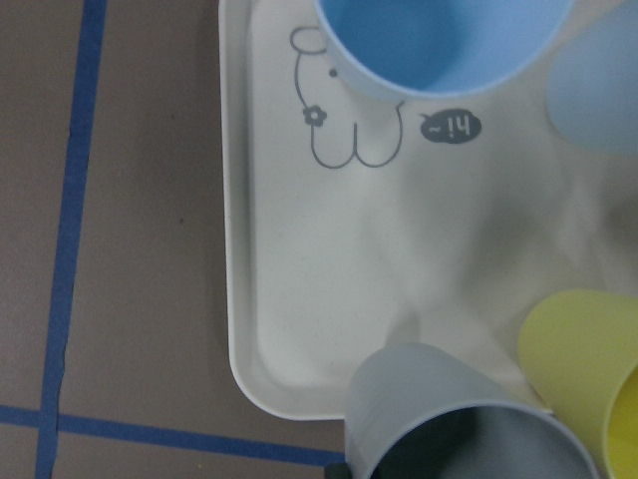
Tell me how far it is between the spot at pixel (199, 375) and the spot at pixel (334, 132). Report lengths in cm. About 13.5 cm
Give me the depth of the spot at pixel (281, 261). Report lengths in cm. About 22.2 cm
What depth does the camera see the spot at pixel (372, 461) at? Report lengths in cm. About 14.4 cm
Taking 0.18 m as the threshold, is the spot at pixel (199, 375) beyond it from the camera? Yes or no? Yes
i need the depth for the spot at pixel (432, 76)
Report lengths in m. About 0.205 m
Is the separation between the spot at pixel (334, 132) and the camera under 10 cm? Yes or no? No
